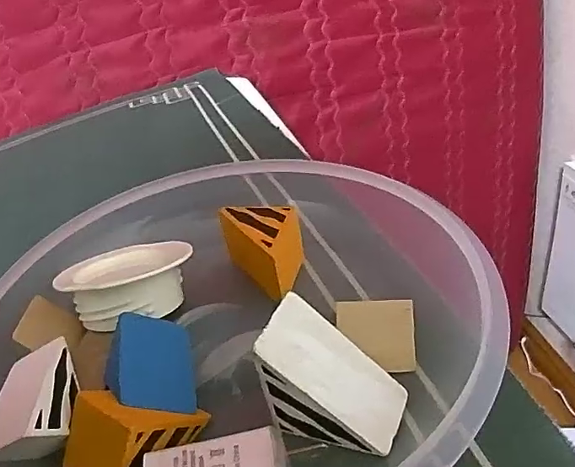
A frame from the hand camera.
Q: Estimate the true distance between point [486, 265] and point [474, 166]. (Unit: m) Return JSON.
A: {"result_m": 0.677}
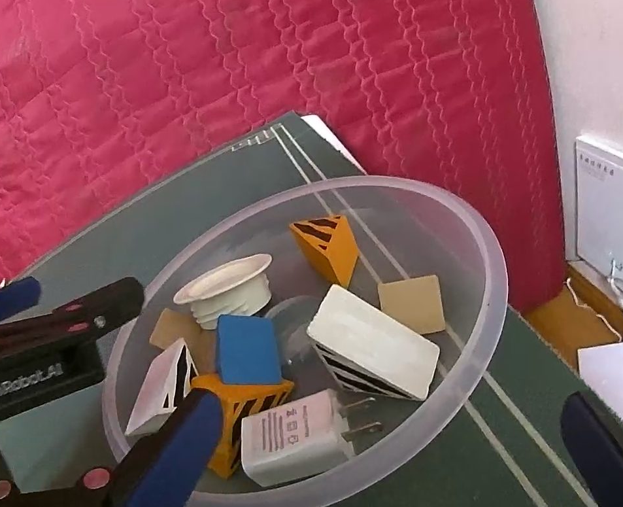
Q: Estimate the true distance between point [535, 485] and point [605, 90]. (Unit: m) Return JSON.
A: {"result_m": 0.747}
